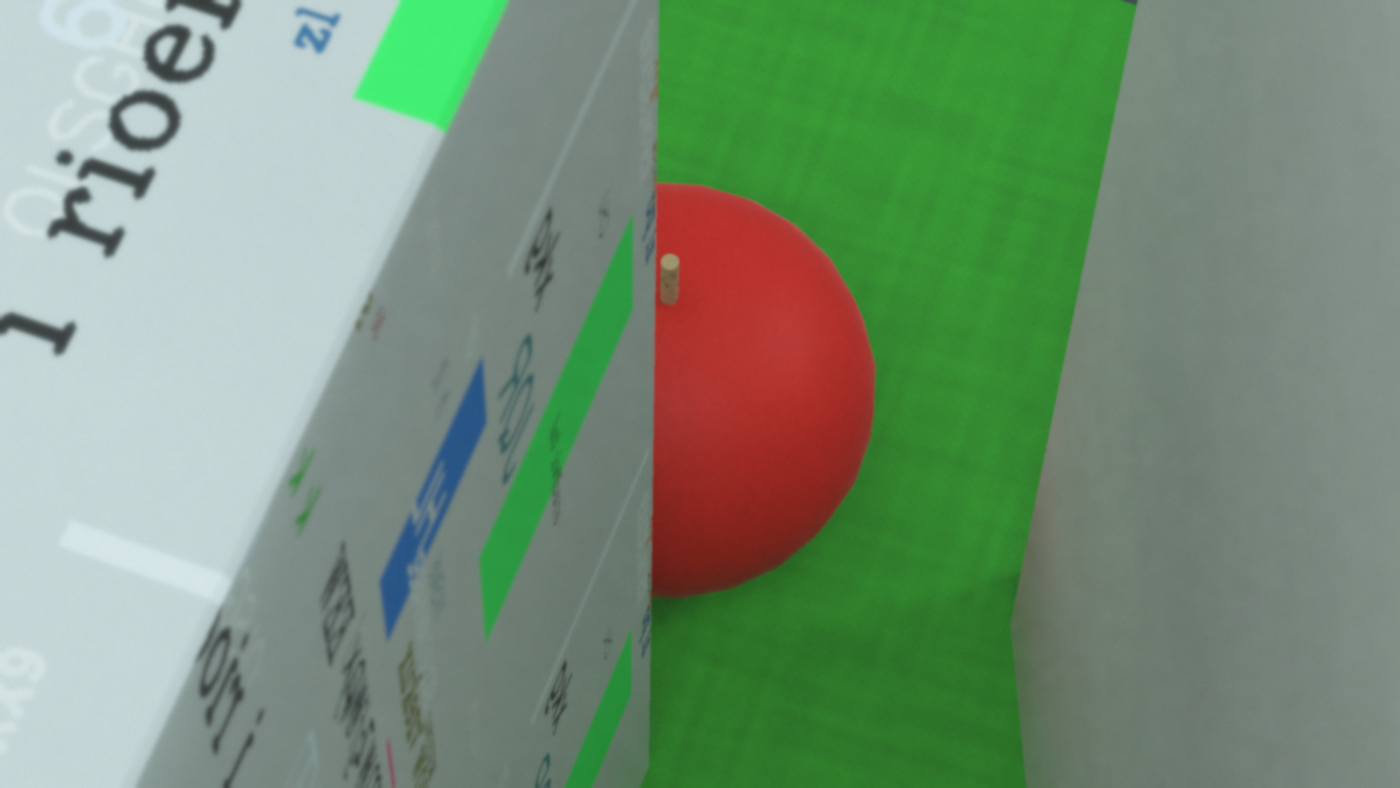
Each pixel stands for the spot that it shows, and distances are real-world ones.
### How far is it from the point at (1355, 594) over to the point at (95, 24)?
About 11.8 cm

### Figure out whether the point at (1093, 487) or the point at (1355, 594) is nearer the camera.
The point at (1355, 594)

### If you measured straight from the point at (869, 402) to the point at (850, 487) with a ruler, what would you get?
About 1.3 cm

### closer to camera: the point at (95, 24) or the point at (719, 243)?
The point at (95, 24)

